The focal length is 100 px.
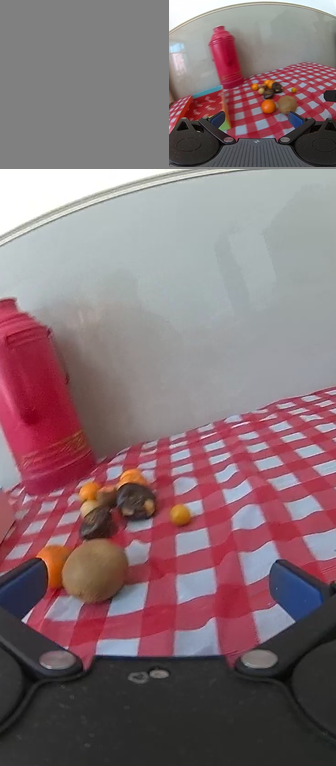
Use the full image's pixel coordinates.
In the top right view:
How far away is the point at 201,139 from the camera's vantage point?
5.3 centimetres

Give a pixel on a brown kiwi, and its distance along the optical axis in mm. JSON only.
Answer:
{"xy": [287, 104], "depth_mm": 227}

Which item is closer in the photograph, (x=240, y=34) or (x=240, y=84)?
(x=240, y=84)

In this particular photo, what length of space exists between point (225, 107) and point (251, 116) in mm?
80

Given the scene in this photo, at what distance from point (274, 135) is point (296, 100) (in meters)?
0.147

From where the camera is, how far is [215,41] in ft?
1.408

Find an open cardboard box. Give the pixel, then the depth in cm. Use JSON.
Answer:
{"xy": [205, 106], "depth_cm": 37.3}

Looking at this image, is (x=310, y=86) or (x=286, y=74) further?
(x=286, y=74)

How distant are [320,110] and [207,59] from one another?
0.658 m

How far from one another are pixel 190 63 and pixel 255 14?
22.45 inches

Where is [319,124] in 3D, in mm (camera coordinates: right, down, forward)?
(67, 41, 72)

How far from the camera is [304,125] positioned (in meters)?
0.073

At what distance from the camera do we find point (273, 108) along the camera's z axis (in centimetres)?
25.1

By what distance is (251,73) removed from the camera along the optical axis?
66.6 centimetres

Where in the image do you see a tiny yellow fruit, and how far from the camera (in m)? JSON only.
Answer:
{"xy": [293, 89], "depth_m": 0.322}

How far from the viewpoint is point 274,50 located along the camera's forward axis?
2.135 feet

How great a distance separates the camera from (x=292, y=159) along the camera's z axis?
38mm

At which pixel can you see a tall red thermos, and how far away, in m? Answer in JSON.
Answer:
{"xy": [226, 57], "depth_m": 0.457}

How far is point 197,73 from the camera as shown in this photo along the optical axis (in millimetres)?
589

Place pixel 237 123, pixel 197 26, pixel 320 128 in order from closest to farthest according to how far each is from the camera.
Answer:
1. pixel 320 128
2. pixel 237 123
3. pixel 197 26

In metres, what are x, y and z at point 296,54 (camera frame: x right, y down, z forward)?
(0.348, -0.236, 0.691)
